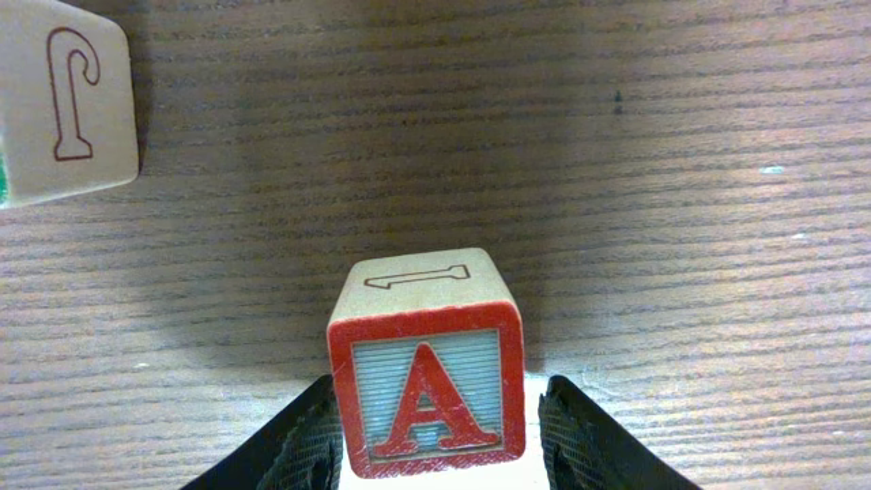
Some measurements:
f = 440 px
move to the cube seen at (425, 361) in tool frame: 0.0 inches to the left / 0.9 inches up / 0.6 inches back
